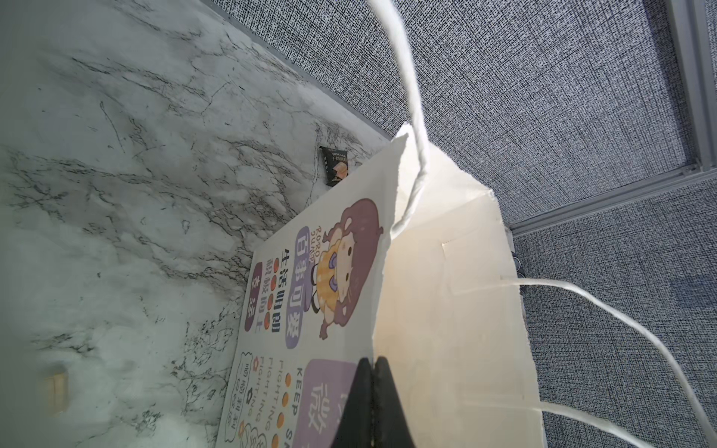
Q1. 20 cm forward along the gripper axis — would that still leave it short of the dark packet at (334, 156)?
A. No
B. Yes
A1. B.

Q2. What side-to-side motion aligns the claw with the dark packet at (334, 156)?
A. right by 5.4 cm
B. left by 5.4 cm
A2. B.

